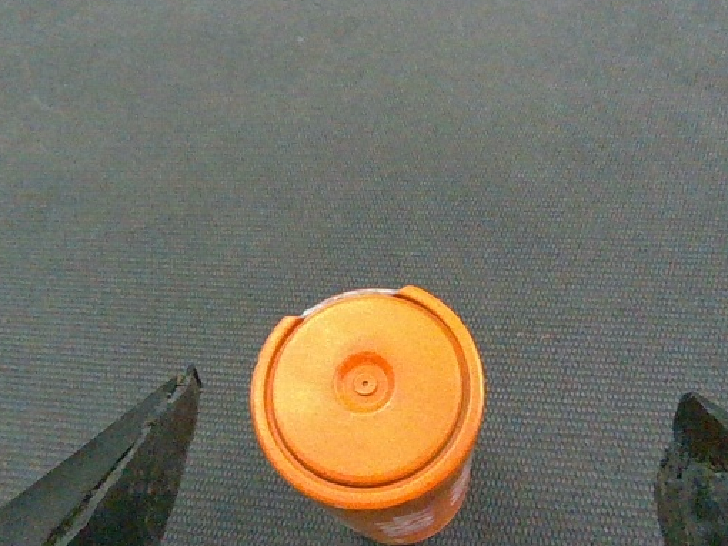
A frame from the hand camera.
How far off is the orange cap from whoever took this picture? about 11.3 centimeters
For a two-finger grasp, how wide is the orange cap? about 4.6 centimeters
